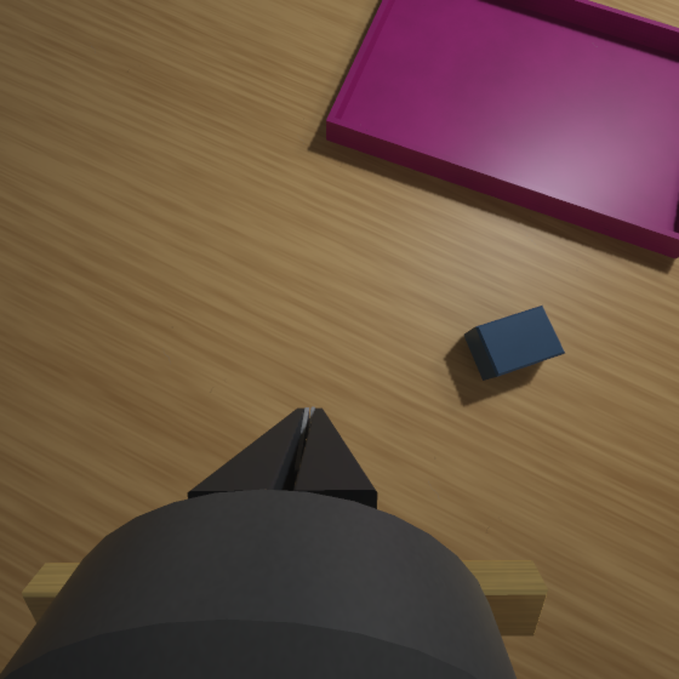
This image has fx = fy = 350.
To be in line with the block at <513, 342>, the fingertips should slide 11 centimetres to the right.
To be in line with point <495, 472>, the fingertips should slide 10 centimetres to the right.
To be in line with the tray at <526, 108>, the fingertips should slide 15 centimetres to the right.
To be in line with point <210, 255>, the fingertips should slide 7 centimetres to the left.
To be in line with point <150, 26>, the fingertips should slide 14 centimetres to the left.
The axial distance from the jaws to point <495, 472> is 7 centimetres.
